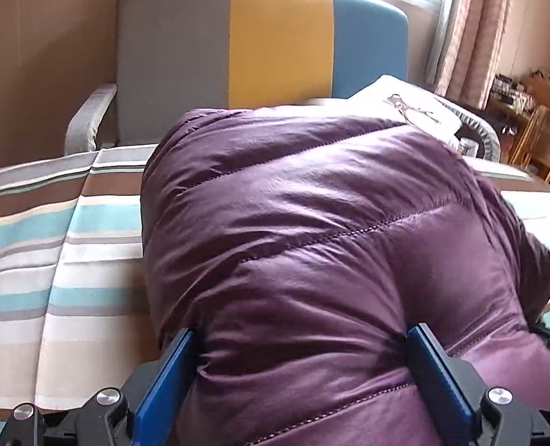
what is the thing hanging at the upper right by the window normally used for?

covering the window, blocking light

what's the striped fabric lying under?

a puffy purple quilted item

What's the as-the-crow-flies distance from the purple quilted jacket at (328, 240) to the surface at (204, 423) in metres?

0.079 meters

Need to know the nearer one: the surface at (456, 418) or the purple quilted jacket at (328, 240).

The surface at (456, 418)

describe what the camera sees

A gripper with two blue-padded fingers is at a shiny purple quilted garment on a striped cloth, with a grey, yellow and blue chair back behind and a curtain at the upper right.

